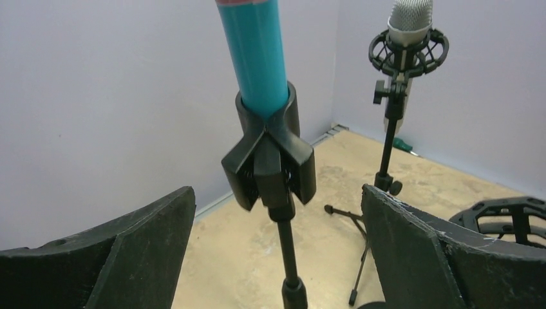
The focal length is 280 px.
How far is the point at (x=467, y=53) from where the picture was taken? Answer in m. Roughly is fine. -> 0.55 m
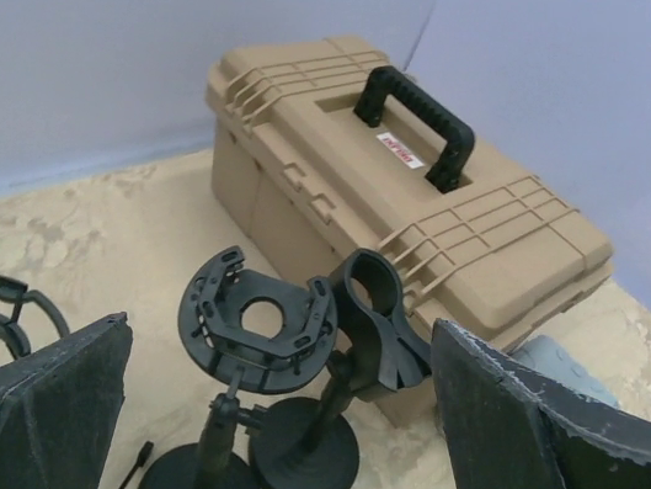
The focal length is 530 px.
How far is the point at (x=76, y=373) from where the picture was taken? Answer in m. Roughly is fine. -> 0.11 m
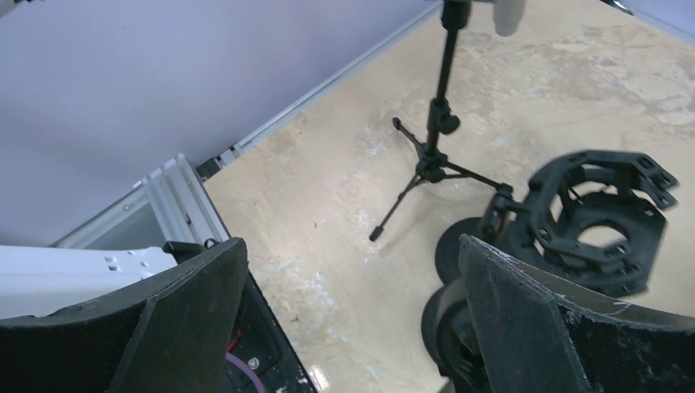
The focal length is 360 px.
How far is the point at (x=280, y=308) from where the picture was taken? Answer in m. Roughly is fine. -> 0.48 m
